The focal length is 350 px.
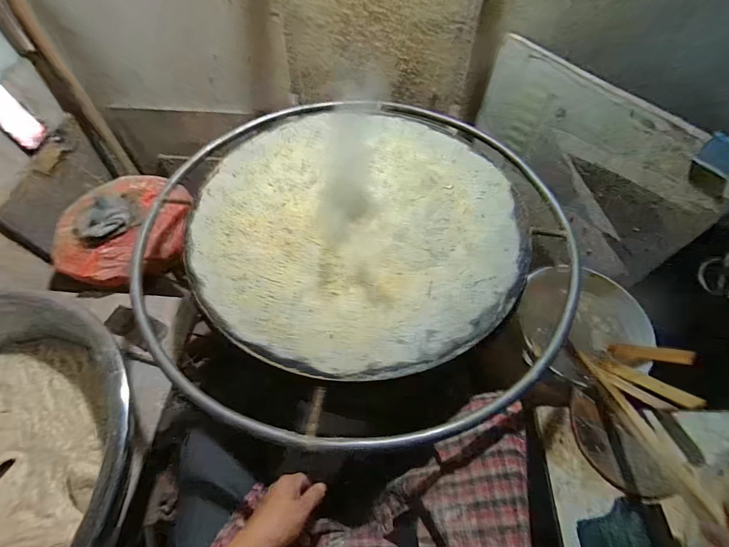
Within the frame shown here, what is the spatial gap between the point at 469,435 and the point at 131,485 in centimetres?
59.8

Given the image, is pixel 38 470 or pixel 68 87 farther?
pixel 68 87

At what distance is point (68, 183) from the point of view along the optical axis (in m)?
1.04

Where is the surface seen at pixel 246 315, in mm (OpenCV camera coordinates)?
(-188, 68, 552)

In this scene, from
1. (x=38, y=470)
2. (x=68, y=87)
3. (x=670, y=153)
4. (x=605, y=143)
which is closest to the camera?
(x=38, y=470)

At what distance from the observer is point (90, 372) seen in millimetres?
663

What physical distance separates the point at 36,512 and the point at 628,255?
1.31 metres

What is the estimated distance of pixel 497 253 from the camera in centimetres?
62.3

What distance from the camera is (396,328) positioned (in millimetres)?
545

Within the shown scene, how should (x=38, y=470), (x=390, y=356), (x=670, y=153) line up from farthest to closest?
(x=670, y=153), (x=38, y=470), (x=390, y=356)

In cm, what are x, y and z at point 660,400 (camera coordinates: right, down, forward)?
(50.9, 21.9, 59.6)

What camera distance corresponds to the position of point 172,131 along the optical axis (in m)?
1.17

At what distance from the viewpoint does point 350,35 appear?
0.89 meters

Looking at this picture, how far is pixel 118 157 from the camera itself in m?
1.14

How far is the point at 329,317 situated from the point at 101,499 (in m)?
0.39

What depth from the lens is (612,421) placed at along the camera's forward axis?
2.011 feet

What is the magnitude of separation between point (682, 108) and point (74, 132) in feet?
5.02

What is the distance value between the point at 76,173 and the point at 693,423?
1.64m

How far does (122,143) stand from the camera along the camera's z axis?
115.0cm

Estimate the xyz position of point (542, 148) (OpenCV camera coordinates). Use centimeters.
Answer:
(47.4, -33.3, 92.4)

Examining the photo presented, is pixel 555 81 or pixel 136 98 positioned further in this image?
pixel 136 98

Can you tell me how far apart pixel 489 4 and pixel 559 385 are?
850 mm

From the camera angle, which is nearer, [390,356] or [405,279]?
[390,356]
